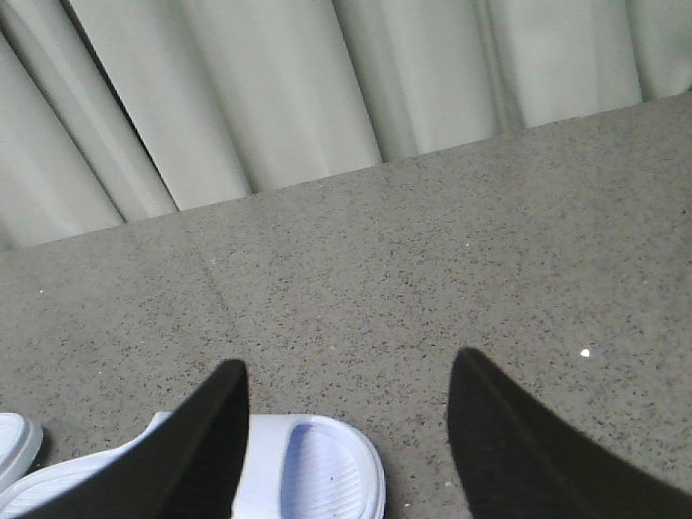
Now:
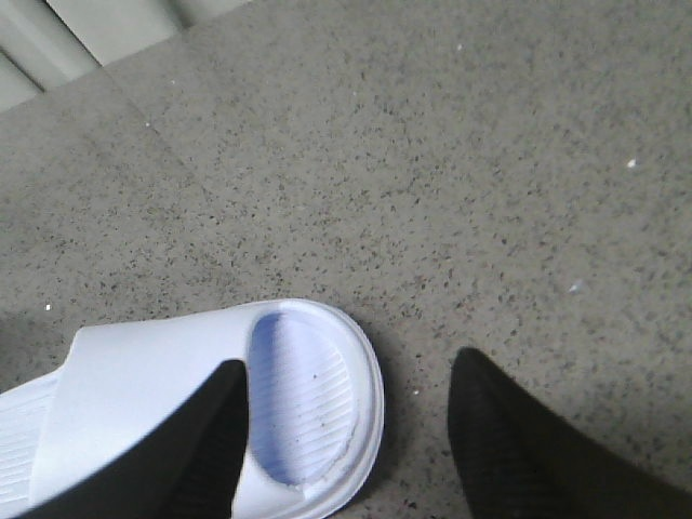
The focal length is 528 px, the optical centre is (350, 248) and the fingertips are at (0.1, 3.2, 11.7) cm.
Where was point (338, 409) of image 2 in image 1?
[348, 504]
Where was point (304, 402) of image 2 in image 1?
[321, 498]
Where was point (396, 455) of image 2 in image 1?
out of view
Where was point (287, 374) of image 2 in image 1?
[310, 475]
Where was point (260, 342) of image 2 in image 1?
[292, 447]
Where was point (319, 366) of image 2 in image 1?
[336, 470]
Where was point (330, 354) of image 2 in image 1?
[346, 461]
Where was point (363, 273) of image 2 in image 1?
[376, 406]
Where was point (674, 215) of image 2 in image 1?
[611, 396]
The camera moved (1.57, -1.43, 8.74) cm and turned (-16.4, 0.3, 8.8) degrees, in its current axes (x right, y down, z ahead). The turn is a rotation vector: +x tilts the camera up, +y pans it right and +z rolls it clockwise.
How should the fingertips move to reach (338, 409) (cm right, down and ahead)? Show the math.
Match in image 1: (348, 504)
Lens distortion: small
Corrected for the turn = (348, 504) rotated by (16.4, -0.3, -8.8) degrees = (370, 334)
Disparity in y = 334 − 409 = -75 px
Pixels from centre = 334 − 248 = 86 px
Depth = (focal length × move down − pixels from centre × move ahead) / disparity = (528 × (-1.43) − 86 × 8.74) / (-75) = (-755.04 − 751.64) / (-75) = -1506.68 / (-75) = 20.1 cm
Right of the camera = (x − centre x) × depth / focal length = (338 − 350) × 20.1 / 528 = -0.5 cm
Down from the camera = (y − centre y) × depth / focal length = (409 − 248) × 20.1 / 528 = 6.1 cm
Offset = (right, down, depth) − fingertips = (-0.5, 6.1, 20.1) − (0.1, 3.2, 11.7) = (-0.6, 2.9, 8.4) cm
Is that point where the fingertips would close? no
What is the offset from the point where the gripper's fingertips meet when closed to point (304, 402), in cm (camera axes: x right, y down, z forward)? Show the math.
Match in image 1: (321, 498)
Lens distortion: small
Corrected for the turn = (321, 498) rotated by (16.4, -0.3, -8.8) degrees = (345, 333)
Disparity in y = 333 − 402 = -69 px
Pixels from centre = 333 − 248 = 85 px
Depth = (focal length × move down − pixels from centre × move ahead) / disparity = (528 × (-1.43) − 85 × 8.74) / (-69) = (-755.04 − 742.9) / (-69) = -1497.94 / (-69) = 21.7 cm
Right of the camera = (x − centre x) × depth / focal length = (304 − 350) × 21.7 / 528 = -1.9 cm
Down from the camera = (y − centre y) × depth / focal length = (402 − 248) × 21.7 / 528 = 6.3 cm
Offset = (right, down, depth) − fingertips = (-1.9, 6.3, 21.7) − (0.1, 3.2, 11.7) = (-2.0, 3.1, 10.0) cm
Is that point where the fingertips would close? no
